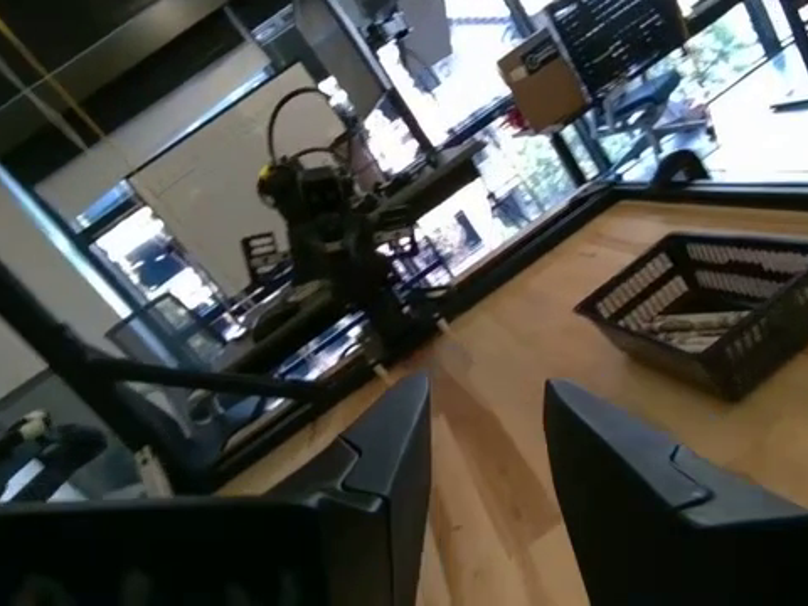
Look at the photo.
sideways offset the black bin at (736, 271) vs gripper
Reply in plain English.
Answer:
I need to move sideways to line up with the black bin at (736, 271), and the move is 20.0 centimeters to the right.
Would a 16 centimeters advance of the TCP along its approach vector fall short of the black bin at (736, 271)? Write 1 for yes and 0 for no.
Answer:
1
